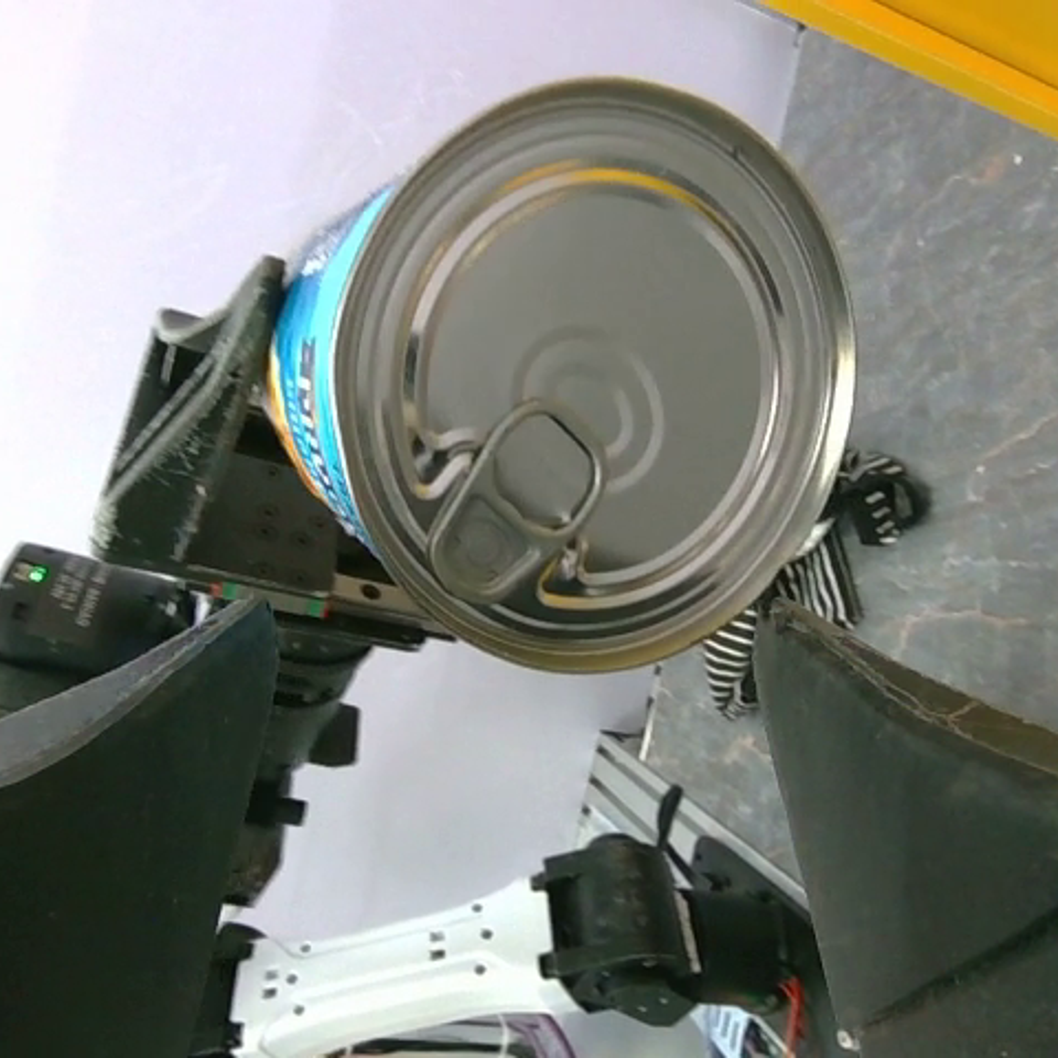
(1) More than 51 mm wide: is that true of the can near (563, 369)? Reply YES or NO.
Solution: YES
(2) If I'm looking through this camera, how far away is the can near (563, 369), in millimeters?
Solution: 123 mm
